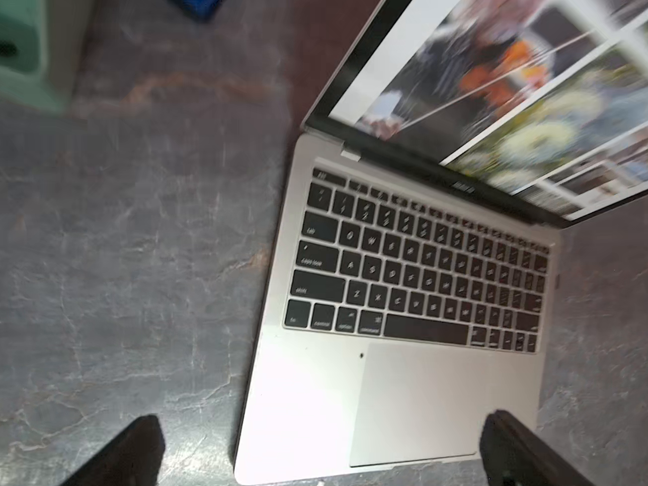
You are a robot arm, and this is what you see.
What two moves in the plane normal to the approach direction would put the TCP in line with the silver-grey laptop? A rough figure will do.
Adjust 127mm right and 80mm up.
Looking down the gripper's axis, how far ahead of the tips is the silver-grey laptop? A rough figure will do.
Approx. 143mm.
